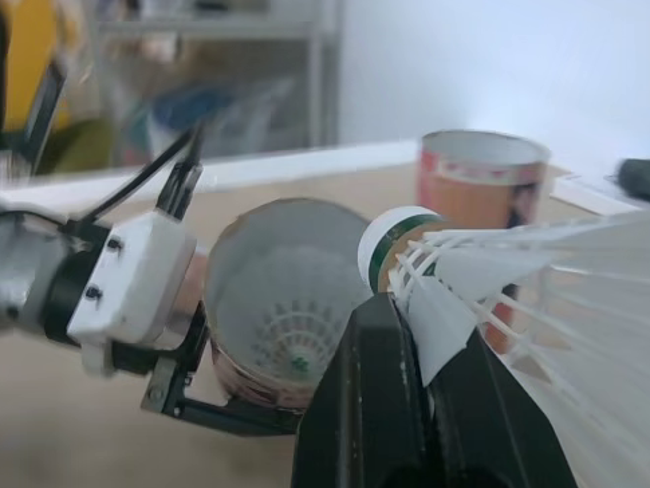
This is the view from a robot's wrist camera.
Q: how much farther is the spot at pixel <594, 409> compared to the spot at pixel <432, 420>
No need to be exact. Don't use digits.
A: thirty-eight millimetres
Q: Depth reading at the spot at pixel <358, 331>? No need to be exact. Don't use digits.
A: seventy-two millimetres
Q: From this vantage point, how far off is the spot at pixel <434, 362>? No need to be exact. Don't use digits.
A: sixty-nine millimetres
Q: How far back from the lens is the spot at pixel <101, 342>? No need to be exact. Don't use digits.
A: two hundred four millimetres
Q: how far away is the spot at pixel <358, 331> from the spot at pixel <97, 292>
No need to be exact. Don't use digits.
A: one hundred sixty millimetres
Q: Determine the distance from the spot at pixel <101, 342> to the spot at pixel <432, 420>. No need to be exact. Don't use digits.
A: one hundred seventy-two millimetres
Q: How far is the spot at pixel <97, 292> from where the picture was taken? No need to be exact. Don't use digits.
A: two hundred three millimetres
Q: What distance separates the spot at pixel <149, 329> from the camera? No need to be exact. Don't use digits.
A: one hundred ninety-seven millimetres
